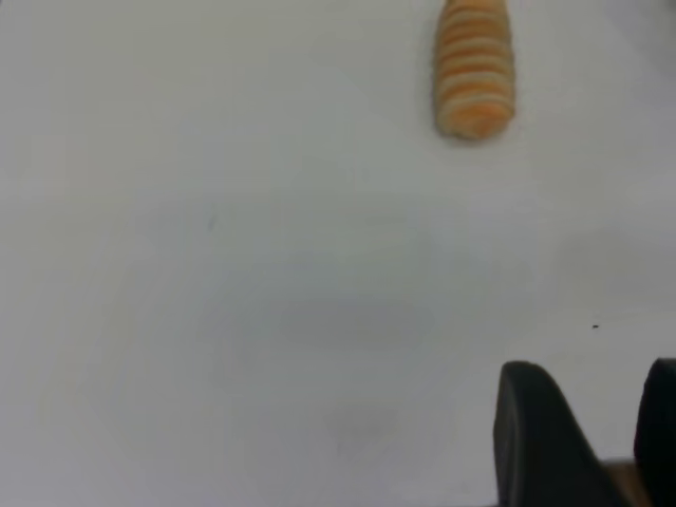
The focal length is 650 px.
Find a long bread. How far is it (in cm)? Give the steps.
Location: (476, 67)
Endpoints: (433, 70), (514, 70)
Apparent size = 514 - 433 = 81 px
Actual size ≈ 6.5 cm
Distance = focal length * actual size / apparent size = 650 * 6.5 / 81 = 52.2 cm
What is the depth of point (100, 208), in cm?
51.0
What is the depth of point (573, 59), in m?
0.570
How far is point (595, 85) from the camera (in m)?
0.557
